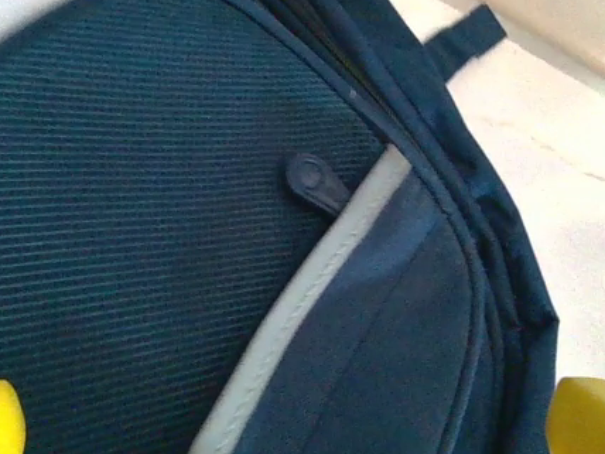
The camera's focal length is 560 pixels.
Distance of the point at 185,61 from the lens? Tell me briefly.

The point at 185,61 sits about 5.9 inches away.

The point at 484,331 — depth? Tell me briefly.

Around 7.3 inches.

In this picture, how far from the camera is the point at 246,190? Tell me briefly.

5.9 inches from the camera.

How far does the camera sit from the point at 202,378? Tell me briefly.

That's 5.2 inches.

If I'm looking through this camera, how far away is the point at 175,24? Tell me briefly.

Roughly 5.9 inches.

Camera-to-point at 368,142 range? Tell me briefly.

6.7 inches, roughly.

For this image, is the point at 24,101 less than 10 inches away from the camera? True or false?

true

